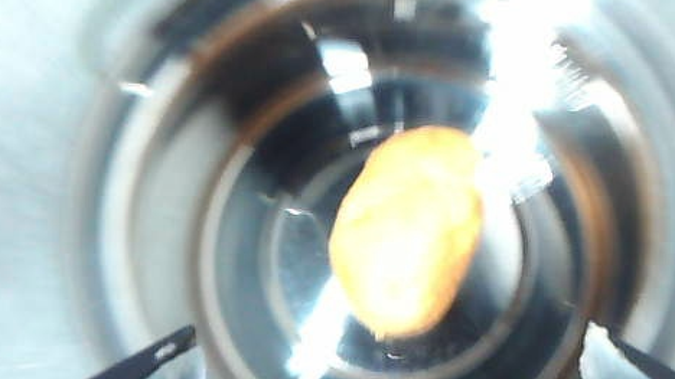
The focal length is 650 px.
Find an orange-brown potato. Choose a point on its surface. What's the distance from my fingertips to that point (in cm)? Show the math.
Where the fingertips would meet: pixel (393, 342), depth ≈ 13.4 cm
Orange-brown potato: pixel (408, 231), depth ≈ 25.8 cm
Forward = object depth − fingertip depth = 25.8 − 13.4 = 12.4 cm
Right of the fingertips ≈ 0.6 cm
Down from the fingertips ≈ -2.0 cm
Distance = √(forward² + right² + down²) = √(12.4² + 0.6² + (-2.0)²) = 12.6 cm
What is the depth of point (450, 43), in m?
0.281
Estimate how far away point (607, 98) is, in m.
0.257
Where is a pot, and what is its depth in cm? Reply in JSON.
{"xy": [110, 206], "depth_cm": 25.0}
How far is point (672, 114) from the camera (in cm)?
23.6
